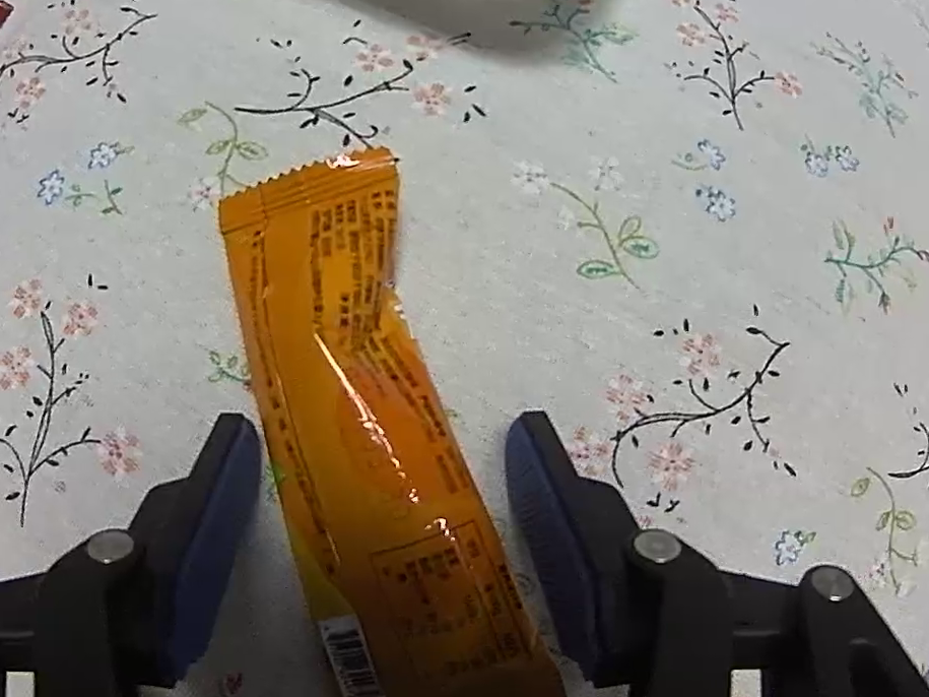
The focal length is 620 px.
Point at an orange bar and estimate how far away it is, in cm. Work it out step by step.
Location: (379, 451)
Edges: (274, 487), (452, 431)
Size in the image = sqrt((452 - 274)^2 + (487 - 431)^2) = 187 px
Real size: about 3.6 cm
Depth = focal length * real size / size in the image = 620 * 3.6 / 187 = 11.9 cm
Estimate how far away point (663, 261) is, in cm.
14.1
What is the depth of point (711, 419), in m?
0.127
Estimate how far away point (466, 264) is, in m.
0.140
